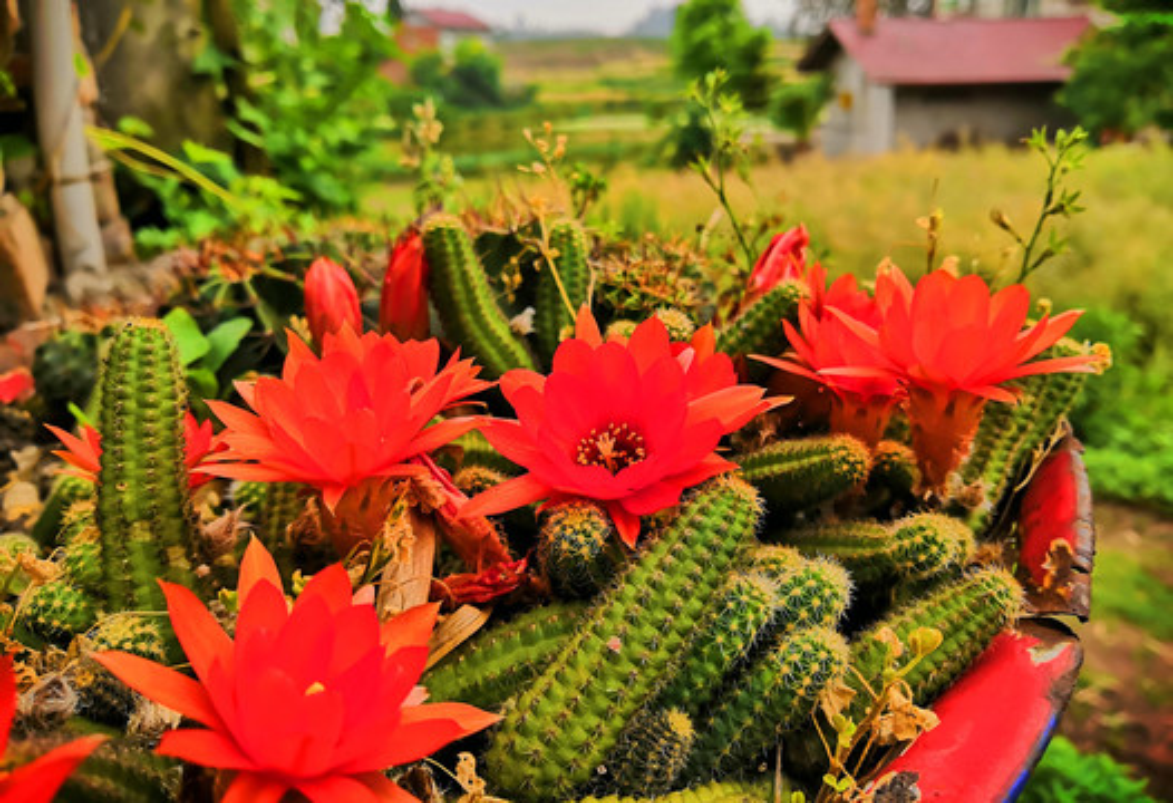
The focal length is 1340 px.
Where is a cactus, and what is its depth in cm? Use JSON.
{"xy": [143, 469], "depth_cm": 27.4}
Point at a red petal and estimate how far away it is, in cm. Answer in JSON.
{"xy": [161, 685], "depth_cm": 22.1}
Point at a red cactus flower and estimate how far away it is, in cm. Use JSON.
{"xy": [618, 422], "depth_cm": 27.9}
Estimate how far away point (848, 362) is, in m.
0.30
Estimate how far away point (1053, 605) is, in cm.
30.5
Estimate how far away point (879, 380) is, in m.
0.31
